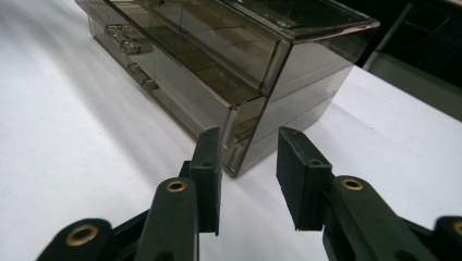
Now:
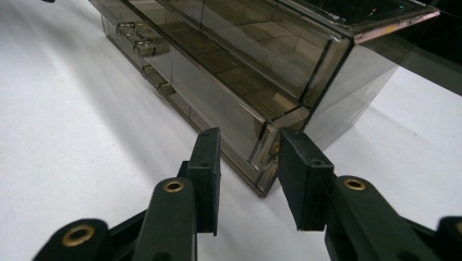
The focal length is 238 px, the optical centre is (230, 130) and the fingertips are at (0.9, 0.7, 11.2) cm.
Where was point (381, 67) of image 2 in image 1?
[335, 67]
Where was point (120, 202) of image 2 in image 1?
[108, 181]
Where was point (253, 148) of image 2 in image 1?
[222, 131]
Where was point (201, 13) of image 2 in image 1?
[180, 18]
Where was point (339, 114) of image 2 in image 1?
[299, 106]
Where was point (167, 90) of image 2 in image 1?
[150, 86]
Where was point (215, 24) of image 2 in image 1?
[193, 28]
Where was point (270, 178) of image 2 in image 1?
[239, 160]
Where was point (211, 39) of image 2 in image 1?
[190, 41]
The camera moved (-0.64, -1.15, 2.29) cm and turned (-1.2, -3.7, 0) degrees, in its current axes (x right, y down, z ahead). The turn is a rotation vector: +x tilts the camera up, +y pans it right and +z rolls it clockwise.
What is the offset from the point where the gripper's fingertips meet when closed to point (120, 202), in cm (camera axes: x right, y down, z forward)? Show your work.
Same point in image 1: (108, 181)
Lens distortion: small
With the camera's turn undone = (108, 181) rotated by (1.2, 3.7, 0) degrees = (127, 174)
Parallax in y = 174 − 202 = -28 px
Pixels from centre = 174 − 130 = 44 px
Depth = (focal length × move down − pixels from centre × move ahead) / parallax = (238 × (-1.15) − 44 × 2.29) / (-28) = (-273.7 − 100.76) / (-28) = -374.46 / (-28) = 13.4 cm
Right of the camera = (x − centre x) × depth / focal length = (120 − 230) × 13.4 / 238 = -6.2 cm
Down from the camera = (y − centre y) × depth / focal length = (202 − 130) × 13.4 / 238 = 4.1 cm
Offset = (right, down, depth) − fingertips = (-6.2, 4.1, 13.4) − (0.9, 0.7, 11.2) = (-7.1, 3.4, 2.2) cm
Would the fingertips close on that exact spot? no
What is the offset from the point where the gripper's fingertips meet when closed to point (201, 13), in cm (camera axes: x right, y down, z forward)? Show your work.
Same point in image 1: (180, 18)
Lens distortion: small
With the camera's turn undone = (180, 18) rotated by (1.2, 3.7, 0) degrees = (195, 13)
Parallax in x = 195 − 201 = -6 px, too small to triangulate
Depth by eye ≈ 12.7 cm
Right of the camera = (x − centre x) × depth / focal length = (201 − 230) × 12.7 / 238 = -1.5 cm
Down from the camera = (y − centre y) × depth / focal length = (13 − 130) × 12.7 / 238 = -6.2 cm
Offset = (right, down, depth) − fingertips = (-1.5, -6.2, 12.7) − (0.9, 0.7, 11.2) = (-2.4, -6.9, 1.5) cm
Would the fingertips close on that exact spot? no
